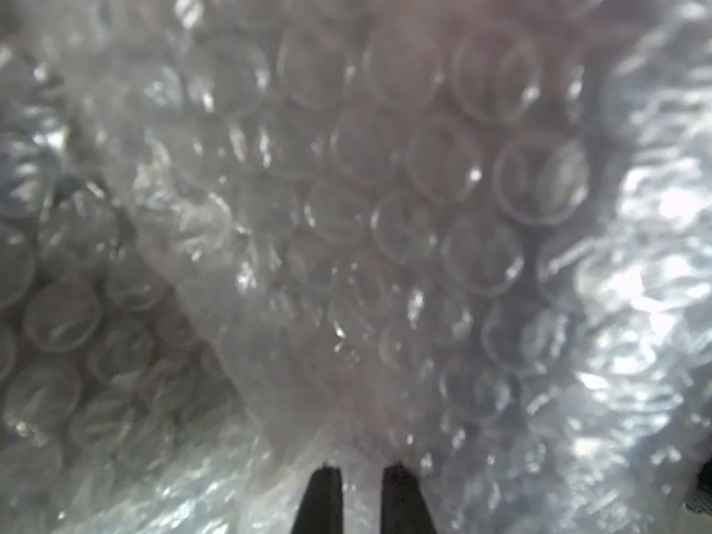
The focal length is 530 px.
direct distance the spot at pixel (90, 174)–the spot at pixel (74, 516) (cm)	5.5
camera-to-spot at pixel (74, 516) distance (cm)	9.1
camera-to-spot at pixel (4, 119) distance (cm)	5.6
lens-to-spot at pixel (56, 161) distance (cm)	6.2
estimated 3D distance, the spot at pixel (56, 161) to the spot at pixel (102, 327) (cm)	2.4
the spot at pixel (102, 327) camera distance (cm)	7.7
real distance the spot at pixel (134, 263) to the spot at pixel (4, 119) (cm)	2.5
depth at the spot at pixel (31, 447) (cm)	7.8
